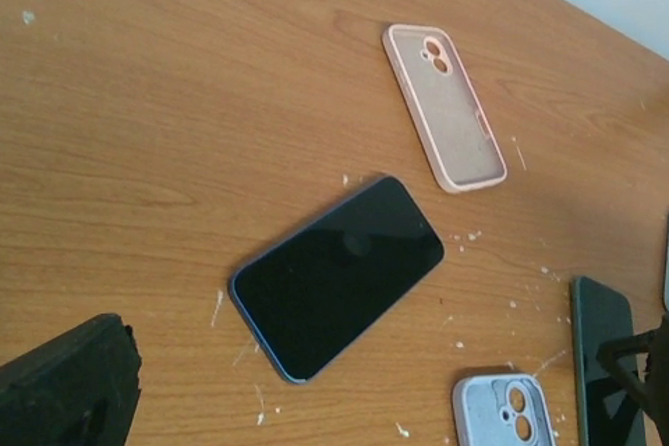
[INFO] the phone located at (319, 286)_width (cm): 7.0
